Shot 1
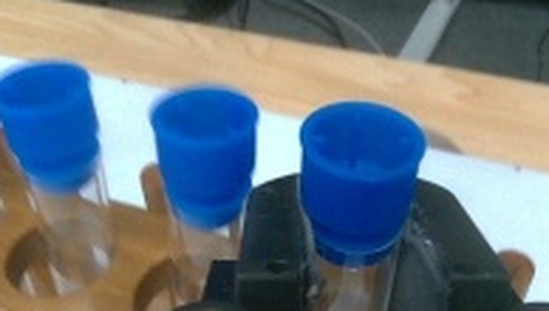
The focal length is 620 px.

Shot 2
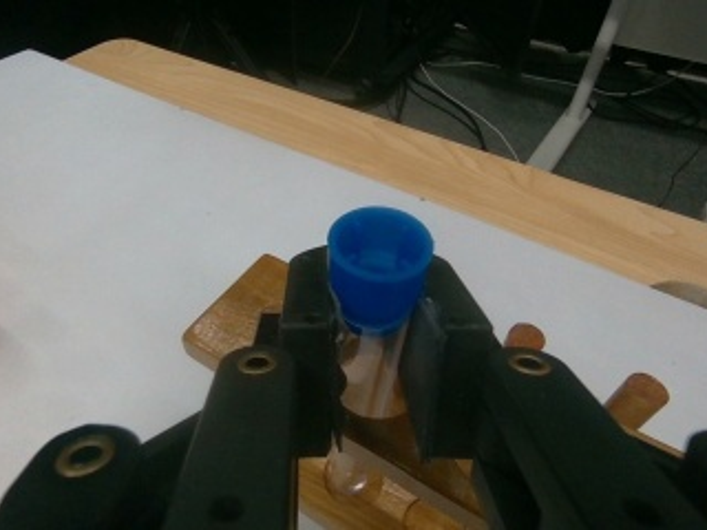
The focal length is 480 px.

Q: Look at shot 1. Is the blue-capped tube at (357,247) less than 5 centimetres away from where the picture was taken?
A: No.
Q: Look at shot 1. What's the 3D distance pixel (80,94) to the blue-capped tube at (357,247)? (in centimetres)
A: Around 5.5 centimetres.
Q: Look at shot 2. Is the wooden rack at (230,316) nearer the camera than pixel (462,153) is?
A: Yes.
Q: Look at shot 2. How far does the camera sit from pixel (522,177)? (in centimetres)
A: Around 34.0 centimetres.
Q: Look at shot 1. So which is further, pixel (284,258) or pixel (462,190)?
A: Pixel (462,190).
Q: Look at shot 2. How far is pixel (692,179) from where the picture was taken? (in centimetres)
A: Around 136.6 centimetres.
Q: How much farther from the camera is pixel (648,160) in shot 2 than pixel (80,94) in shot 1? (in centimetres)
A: 132.2 centimetres.
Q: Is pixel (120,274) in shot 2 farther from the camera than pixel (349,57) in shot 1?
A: No.
